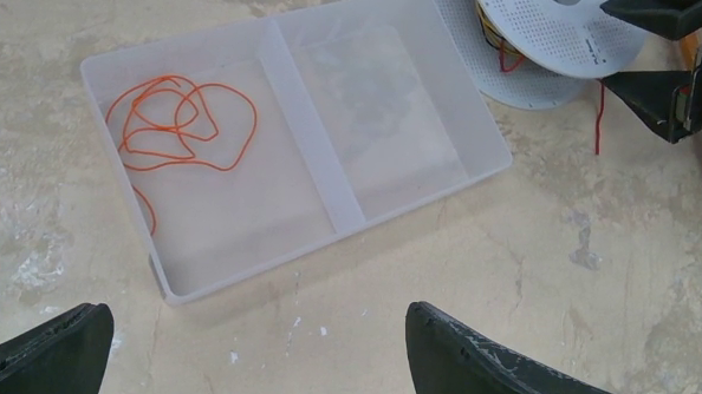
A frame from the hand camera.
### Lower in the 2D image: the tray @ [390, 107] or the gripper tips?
The gripper tips.

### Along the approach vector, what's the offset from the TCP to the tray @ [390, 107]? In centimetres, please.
30.3

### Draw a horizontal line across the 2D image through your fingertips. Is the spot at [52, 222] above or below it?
Above.

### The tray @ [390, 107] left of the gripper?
No.

